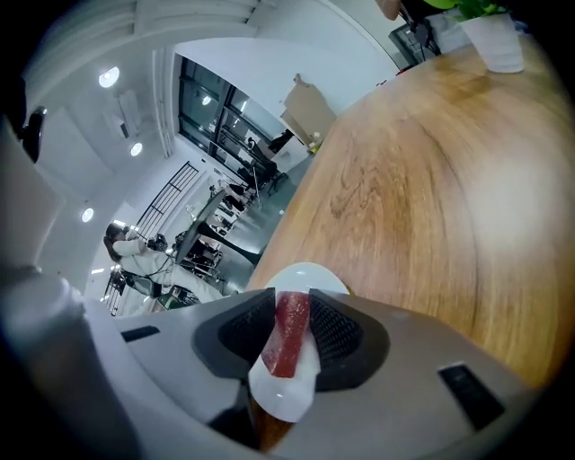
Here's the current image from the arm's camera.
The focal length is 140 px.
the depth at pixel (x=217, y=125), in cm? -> about 348.9 centimetres
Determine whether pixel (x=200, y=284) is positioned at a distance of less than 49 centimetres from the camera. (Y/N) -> N
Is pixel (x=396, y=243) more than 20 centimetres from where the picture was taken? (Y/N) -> N
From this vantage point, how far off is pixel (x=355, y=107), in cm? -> about 45.2 centimetres
